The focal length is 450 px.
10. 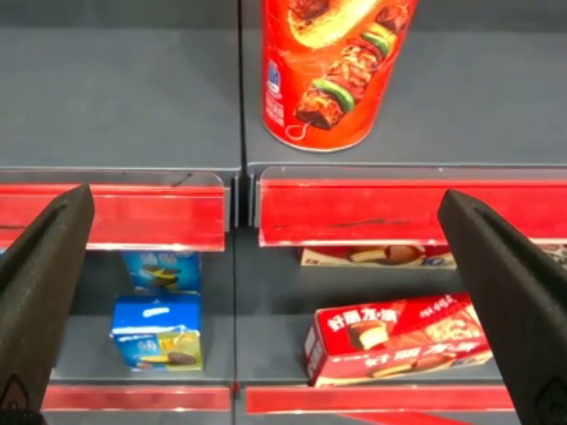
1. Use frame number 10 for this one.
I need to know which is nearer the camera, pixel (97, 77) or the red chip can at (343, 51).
The red chip can at (343, 51)
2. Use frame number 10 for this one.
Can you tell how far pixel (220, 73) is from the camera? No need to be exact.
284 millimetres
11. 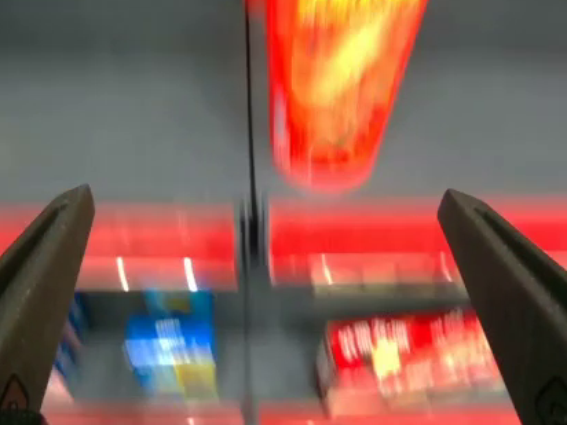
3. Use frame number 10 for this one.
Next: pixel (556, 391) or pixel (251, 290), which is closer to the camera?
Pixel (556, 391)
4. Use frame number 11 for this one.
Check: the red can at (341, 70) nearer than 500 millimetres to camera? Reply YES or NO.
YES
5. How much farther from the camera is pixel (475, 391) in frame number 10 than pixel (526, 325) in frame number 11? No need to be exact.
480 millimetres
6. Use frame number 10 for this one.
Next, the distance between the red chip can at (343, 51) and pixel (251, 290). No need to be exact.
455 millimetres
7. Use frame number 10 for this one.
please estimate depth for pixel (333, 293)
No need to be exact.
623 millimetres
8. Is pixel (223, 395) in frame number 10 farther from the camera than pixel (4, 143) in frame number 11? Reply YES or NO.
YES
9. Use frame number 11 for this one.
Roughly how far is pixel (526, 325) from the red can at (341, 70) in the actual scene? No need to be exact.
149 millimetres
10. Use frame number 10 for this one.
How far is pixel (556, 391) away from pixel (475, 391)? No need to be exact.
555 millimetres
